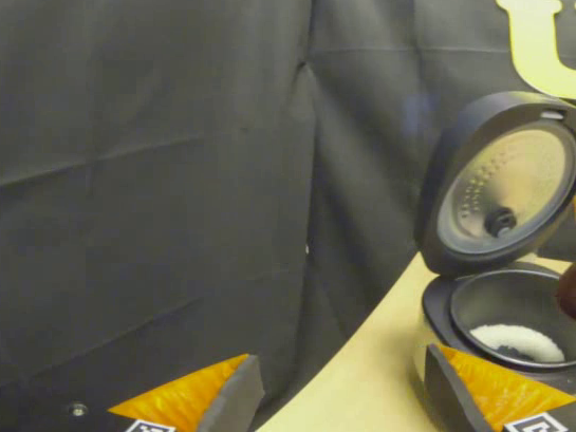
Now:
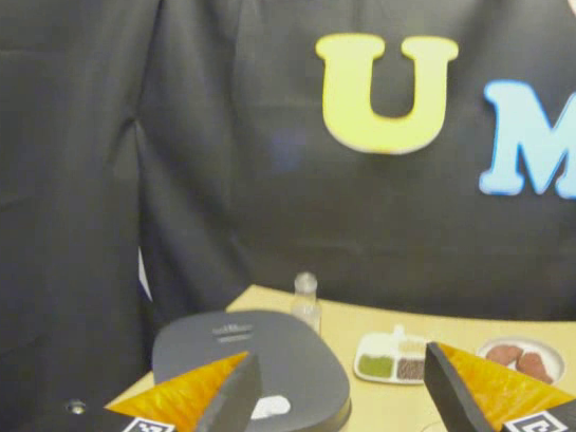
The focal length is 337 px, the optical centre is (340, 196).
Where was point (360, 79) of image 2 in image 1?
[545, 31]
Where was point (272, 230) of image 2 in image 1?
hidden
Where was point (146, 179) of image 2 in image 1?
[319, 124]
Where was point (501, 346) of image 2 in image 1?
out of view
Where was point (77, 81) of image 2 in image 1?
[246, 19]
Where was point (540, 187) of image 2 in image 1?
out of view
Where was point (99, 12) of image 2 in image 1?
out of view
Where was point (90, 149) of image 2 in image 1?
[264, 89]
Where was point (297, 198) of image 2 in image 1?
hidden
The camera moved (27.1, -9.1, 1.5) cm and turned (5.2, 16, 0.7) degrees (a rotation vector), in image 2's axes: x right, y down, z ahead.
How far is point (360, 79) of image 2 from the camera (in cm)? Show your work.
In image 1: (545, 31)
Lens distortion: too large to triangulate
Depth ≈ 82.2 cm
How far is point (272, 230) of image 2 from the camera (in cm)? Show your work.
In image 1: hidden, so can't triangulate
Depth ≈ 93.3 cm
